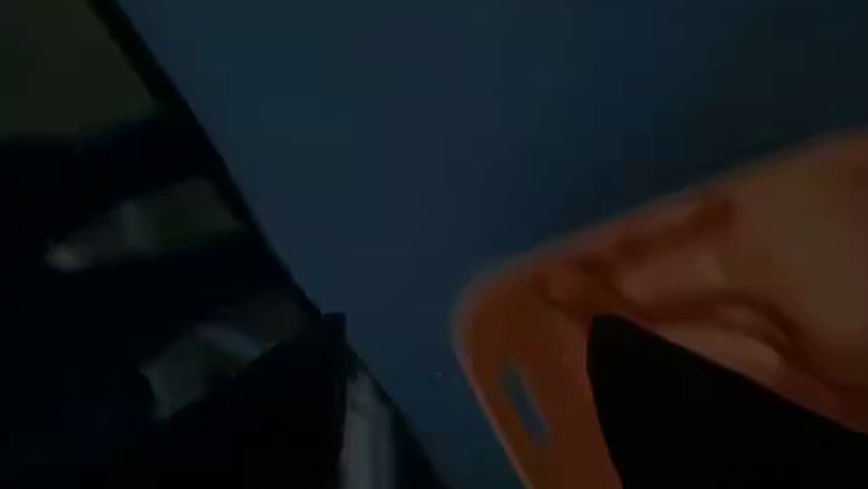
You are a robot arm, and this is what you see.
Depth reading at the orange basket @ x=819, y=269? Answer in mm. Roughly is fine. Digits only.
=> 197
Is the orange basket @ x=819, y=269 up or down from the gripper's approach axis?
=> down
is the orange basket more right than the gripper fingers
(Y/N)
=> Y
